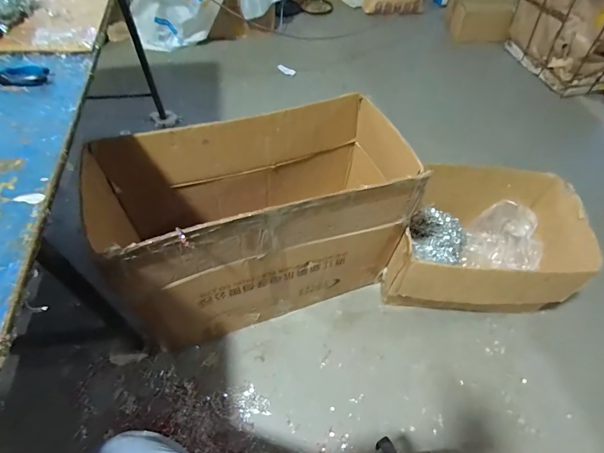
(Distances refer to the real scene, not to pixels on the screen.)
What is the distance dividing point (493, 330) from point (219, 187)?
1031mm

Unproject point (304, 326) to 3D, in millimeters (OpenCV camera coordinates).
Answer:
(9, 341, 1116)

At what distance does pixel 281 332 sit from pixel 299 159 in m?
0.57

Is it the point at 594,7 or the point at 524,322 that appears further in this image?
the point at 594,7

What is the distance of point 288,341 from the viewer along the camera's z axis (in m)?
1.09

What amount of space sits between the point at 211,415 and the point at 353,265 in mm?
618

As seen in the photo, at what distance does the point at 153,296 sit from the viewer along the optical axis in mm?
790

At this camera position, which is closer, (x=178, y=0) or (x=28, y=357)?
(x=28, y=357)

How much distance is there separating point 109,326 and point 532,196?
1.49 m

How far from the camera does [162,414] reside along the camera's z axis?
3.084 ft

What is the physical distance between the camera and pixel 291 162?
43.24 inches

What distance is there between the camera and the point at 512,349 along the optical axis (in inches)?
43.22

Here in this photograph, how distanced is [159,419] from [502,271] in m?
1.07

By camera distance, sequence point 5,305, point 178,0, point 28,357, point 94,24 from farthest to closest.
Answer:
point 178,0, point 28,357, point 94,24, point 5,305

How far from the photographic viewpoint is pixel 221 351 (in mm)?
1058

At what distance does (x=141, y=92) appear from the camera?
1.79 metres

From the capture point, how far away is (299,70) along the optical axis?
8.044 feet

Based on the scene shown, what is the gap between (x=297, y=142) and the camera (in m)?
1.04

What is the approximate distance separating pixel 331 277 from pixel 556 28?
2.10 metres

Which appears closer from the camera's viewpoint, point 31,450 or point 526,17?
point 31,450

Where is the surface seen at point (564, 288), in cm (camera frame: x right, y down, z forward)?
(77.0, 18.5, 97.9)

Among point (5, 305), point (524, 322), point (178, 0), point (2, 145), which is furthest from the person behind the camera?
point (178, 0)

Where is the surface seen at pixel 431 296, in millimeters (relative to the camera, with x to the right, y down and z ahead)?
(405, 221, 1037)
